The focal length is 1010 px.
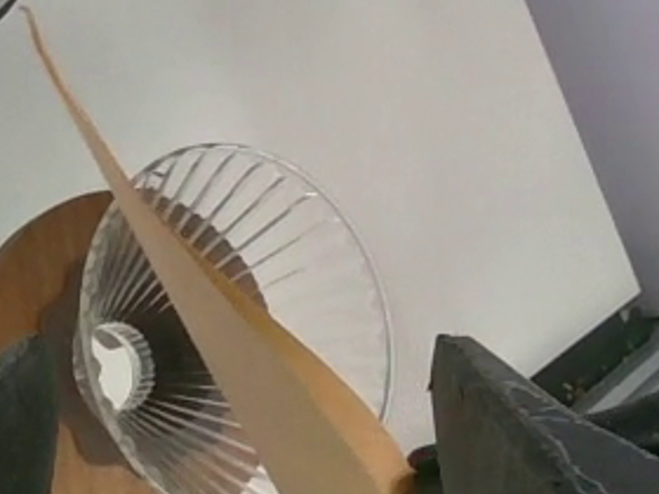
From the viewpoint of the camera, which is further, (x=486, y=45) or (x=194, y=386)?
(x=486, y=45)

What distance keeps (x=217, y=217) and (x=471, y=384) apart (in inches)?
6.45

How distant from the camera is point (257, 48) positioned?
54.5 centimetres

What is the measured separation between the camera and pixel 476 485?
0.122m

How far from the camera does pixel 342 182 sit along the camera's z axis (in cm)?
56.6

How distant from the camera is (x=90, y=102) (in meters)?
0.464

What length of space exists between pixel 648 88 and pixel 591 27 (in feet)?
0.203

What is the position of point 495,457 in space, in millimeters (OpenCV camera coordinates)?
(18, 23, 113)

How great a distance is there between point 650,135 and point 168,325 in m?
0.557

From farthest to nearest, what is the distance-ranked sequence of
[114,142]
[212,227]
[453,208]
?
[453,208], [114,142], [212,227]

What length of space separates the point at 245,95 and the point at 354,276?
26.8 centimetres

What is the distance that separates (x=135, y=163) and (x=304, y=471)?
0.998 feet

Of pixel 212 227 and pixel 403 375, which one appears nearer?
pixel 212 227

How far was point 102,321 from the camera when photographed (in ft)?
0.942

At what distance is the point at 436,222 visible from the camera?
2.011 ft

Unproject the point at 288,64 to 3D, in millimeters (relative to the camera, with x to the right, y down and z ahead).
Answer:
(-24, -101, 559)

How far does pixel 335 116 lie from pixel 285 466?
39.6cm

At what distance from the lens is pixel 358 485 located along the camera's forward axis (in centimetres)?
19.1

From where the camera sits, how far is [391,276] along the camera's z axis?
0.575m

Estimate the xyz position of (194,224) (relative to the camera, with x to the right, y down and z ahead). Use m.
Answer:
(-0.038, -0.006, 0.280)

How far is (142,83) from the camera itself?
0.487 meters

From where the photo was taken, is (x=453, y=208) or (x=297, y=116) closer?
(x=297, y=116)

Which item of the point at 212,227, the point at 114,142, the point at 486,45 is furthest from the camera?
the point at 486,45
